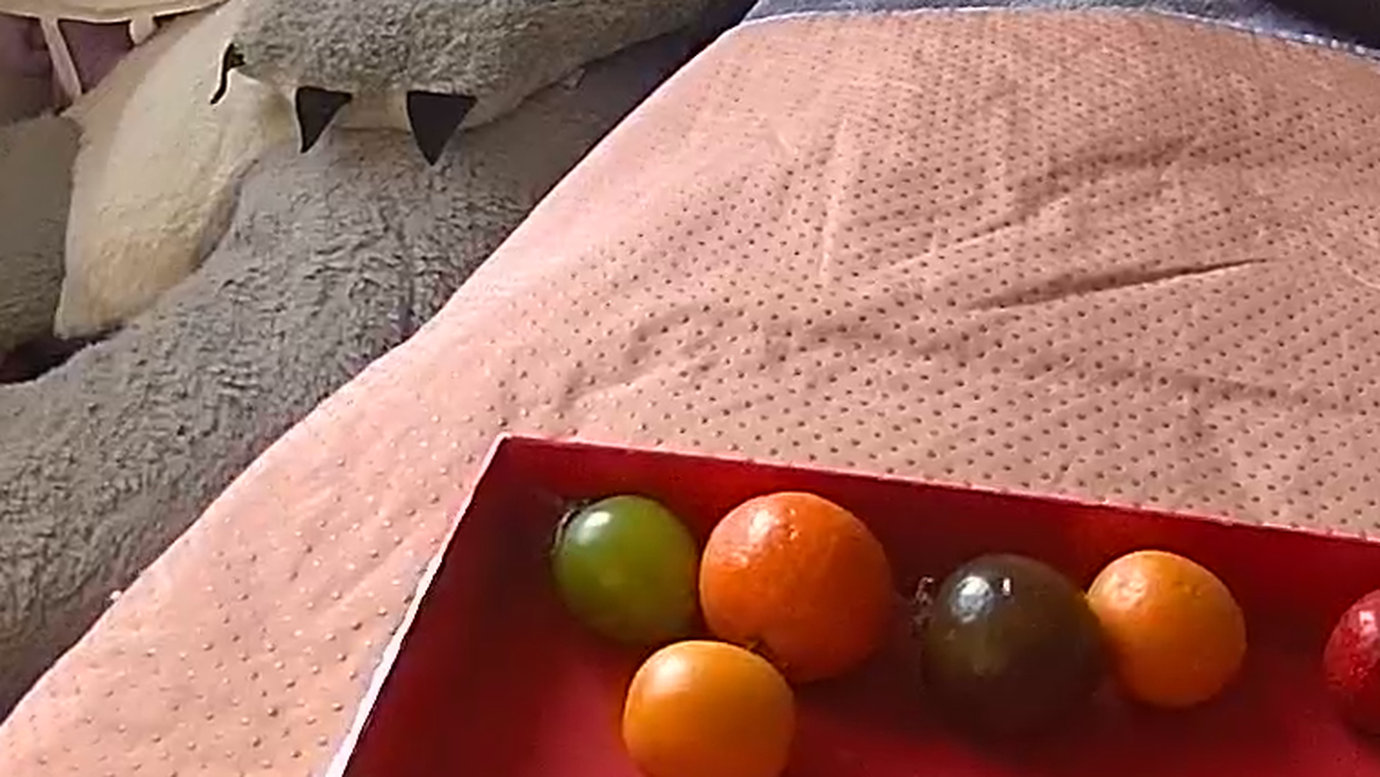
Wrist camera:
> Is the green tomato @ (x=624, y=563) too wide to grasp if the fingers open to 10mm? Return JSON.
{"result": true}
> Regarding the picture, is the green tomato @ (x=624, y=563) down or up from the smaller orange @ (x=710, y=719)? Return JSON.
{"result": "up"}
